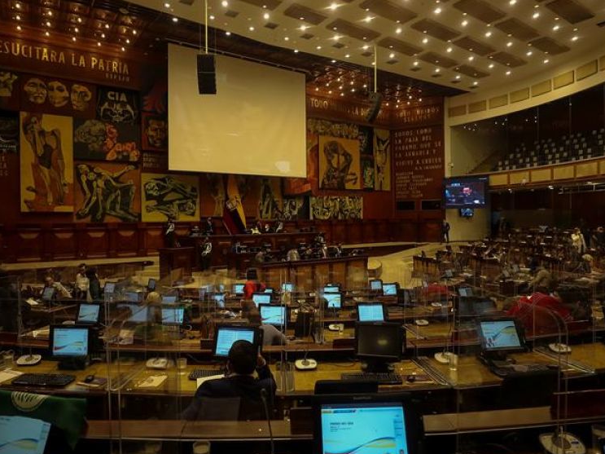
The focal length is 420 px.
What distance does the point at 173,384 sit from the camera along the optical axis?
10.7 feet

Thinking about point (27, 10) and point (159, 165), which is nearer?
point (27, 10)

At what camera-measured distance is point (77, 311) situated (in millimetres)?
5315

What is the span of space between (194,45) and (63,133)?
195 inches

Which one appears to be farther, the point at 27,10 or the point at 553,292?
the point at 27,10

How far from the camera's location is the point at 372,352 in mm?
4202

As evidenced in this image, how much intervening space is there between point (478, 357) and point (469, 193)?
1631 cm

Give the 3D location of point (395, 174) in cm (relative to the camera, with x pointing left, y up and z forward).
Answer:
(-457, 262, 2113)

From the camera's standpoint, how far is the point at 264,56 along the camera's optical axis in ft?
49.0

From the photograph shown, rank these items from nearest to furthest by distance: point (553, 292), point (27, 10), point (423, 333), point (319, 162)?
point (423, 333) → point (553, 292) → point (27, 10) → point (319, 162)

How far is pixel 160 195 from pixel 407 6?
931cm

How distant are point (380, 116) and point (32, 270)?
1630cm

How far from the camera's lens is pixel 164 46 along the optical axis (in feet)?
45.3

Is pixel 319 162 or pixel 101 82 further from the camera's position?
pixel 319 162

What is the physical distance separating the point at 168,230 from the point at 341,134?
378 inches

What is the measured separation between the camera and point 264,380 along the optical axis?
10.7ft

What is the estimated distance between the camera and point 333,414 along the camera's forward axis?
6.49 feet

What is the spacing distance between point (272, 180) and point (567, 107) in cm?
1366

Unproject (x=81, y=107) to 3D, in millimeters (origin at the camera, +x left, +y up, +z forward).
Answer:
(6734, 3647, 12577)

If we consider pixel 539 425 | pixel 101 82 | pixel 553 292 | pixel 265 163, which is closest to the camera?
pixel 539 425

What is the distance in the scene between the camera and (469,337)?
3.82 meters

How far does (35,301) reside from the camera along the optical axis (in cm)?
658

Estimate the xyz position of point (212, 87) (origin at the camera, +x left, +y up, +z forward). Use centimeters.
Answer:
(204, 312, 938)
